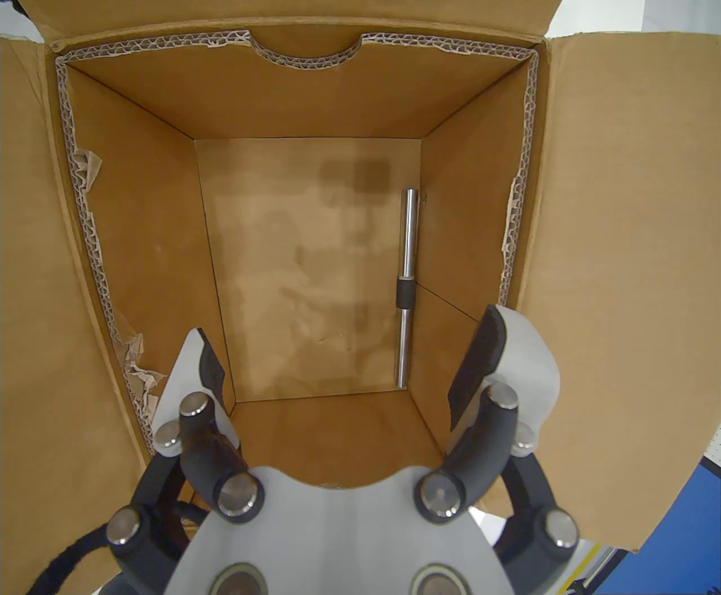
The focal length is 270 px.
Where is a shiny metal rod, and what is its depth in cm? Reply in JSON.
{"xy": [409, 207], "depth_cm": 27.4}
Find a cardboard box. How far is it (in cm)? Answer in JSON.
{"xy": [259, 143], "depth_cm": 25.5}
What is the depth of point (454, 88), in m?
0.163
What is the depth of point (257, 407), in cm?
33.1
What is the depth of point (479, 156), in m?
0.176
